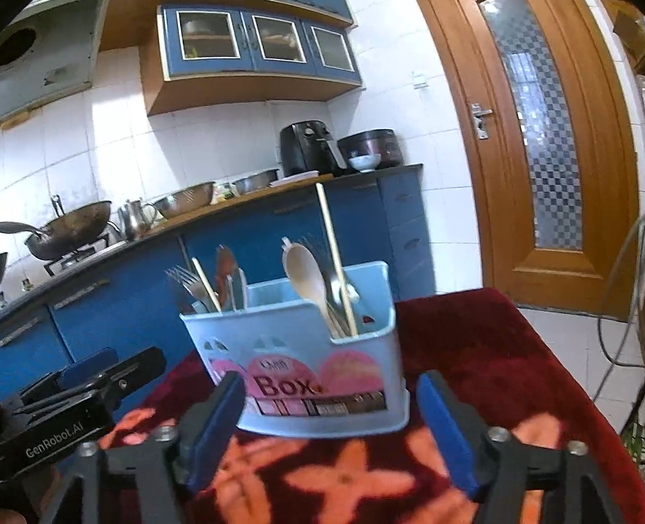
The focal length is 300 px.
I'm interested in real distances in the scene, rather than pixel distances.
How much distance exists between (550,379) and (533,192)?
1.255 meters

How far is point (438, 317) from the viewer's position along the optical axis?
1.356ft

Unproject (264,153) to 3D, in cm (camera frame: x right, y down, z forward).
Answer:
(-29.6, -56.1, 144.1)

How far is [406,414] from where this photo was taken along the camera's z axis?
0.243 metres

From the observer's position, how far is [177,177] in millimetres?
1139

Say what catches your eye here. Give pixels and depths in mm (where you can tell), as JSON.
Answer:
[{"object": "tall chopstick", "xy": [335, 257]}, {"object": "wooden spoon", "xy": [306, 277], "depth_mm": 256}]

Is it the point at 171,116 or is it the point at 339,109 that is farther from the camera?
the point at 339,109

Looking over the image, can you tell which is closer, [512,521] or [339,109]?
[512,521]

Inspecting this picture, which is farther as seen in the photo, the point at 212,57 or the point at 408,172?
the point at 408,172

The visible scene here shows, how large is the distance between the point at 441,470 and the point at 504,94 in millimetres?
1486

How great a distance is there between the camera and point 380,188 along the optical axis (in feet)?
4.133

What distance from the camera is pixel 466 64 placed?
3.556ft

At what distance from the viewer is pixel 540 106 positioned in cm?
93.4

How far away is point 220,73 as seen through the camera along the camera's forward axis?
3.060 feet

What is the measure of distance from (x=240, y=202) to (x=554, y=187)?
1316mm

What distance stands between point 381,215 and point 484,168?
1.940 ft

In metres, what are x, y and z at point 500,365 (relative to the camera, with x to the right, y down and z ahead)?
(0.197, 0.109, 0.270)

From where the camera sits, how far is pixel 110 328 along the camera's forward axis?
0.556 m
